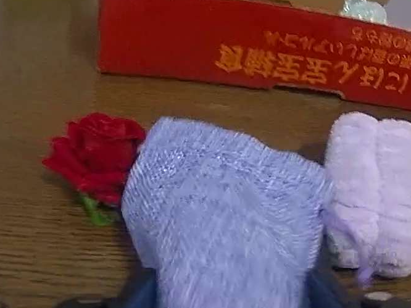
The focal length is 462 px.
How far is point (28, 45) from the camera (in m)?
0.349
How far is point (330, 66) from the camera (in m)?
0.337
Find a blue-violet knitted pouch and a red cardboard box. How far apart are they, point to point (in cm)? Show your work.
Blue-violet knitted pouch: at (228, 223), depth ≈ 15.6 cm
Red cardboard box: at (289, 50), depth ≈ 32.6 cm
Offset in the image plane ≈ 11.0 cm
Depth offset = 32.6 - 15.6 = 17.0 cm
Straight-line distance = √(offset in the image plane² + depth offset²) = √(11.0² + 17.0²) = 20.2 cm
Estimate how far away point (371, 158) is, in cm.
22.9
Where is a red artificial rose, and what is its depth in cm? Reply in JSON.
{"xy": [94, 149], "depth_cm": 20.8}
